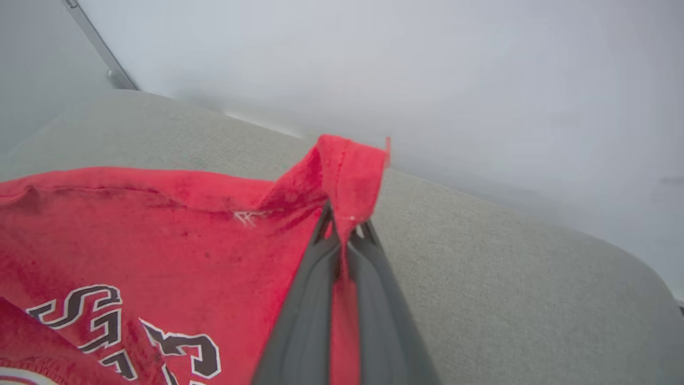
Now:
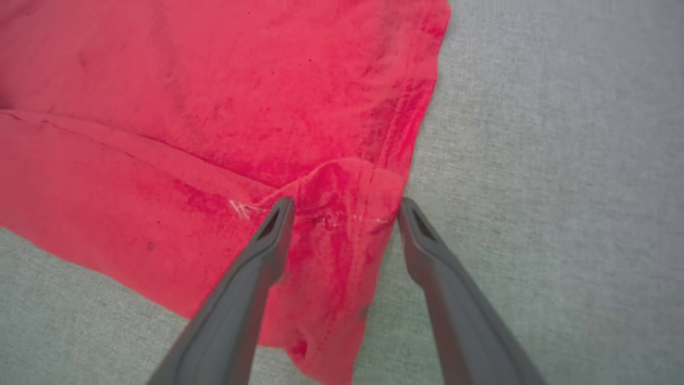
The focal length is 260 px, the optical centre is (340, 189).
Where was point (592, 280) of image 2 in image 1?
out of view
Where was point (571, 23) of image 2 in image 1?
[503, 293]
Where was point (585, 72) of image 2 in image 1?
[506, 333]
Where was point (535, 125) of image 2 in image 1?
[472, 368]
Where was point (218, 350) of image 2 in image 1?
on the gripper
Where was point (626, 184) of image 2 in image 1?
out of view
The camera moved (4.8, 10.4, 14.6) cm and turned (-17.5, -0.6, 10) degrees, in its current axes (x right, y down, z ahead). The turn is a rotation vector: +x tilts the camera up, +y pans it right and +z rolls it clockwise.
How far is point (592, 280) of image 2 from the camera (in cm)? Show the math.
Same point in image 1: out of view, so can't triangulate
Estimated depth: about 11.5 cm
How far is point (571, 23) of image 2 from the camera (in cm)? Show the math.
Same point in image 1: (503, 293)
Lens distortion: too large to triangulate
Estimated depth: about 16.5 cm
